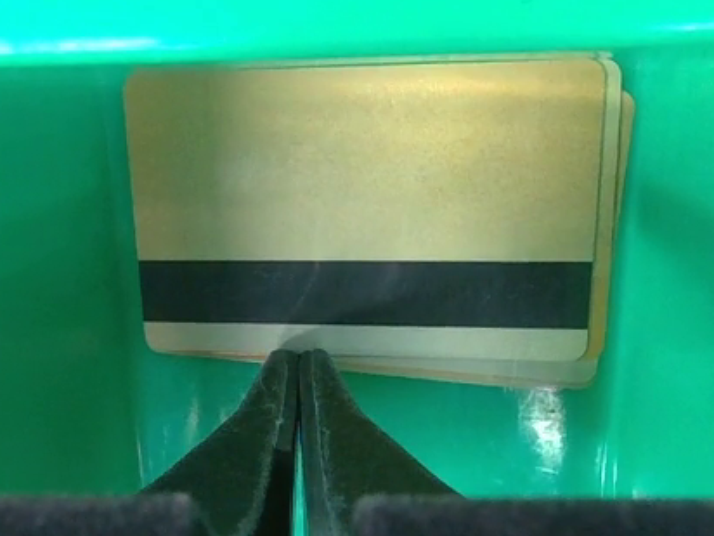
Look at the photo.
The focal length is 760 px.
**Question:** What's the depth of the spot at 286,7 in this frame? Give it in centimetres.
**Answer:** 6 centimetres or so.

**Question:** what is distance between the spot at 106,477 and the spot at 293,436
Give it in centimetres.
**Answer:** 6 centimetres

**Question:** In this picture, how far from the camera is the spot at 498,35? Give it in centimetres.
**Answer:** It's about 6 centimetres away.

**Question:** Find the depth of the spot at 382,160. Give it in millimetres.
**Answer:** It's roughly 136 millimetres from the lens.

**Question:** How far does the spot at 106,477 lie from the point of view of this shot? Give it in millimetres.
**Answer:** 143 millimetres or so.

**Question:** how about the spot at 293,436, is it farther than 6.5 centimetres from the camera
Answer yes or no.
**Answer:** yes

